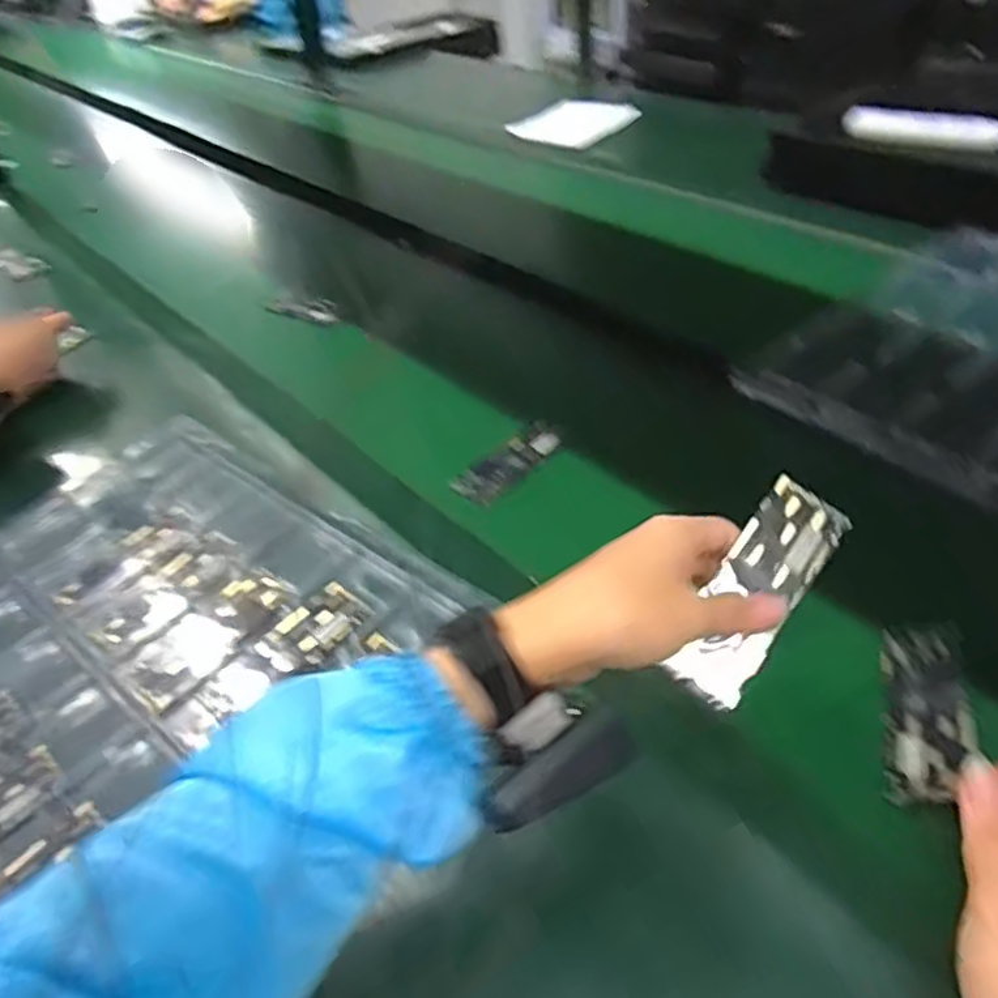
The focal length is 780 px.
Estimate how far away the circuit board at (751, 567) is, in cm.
41.8
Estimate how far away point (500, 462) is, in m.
0.69
